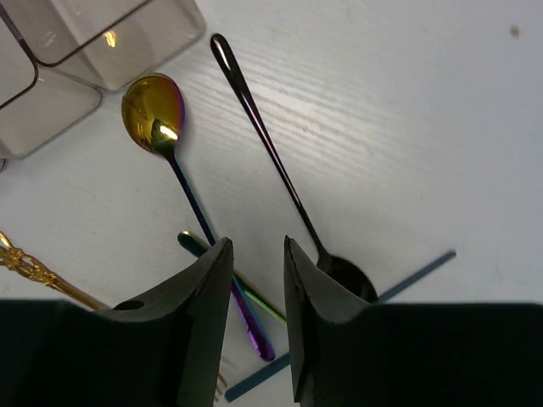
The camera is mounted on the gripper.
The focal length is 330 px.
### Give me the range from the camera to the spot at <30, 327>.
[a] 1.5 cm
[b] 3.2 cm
[b]

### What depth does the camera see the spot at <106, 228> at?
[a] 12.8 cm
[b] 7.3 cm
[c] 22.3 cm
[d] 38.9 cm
[c]

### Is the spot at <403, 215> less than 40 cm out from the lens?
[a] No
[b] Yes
[b]

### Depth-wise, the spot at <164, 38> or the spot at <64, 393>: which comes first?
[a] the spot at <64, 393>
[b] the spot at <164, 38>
[a]

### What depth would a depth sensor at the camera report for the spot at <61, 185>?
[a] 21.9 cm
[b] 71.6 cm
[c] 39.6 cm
[a]

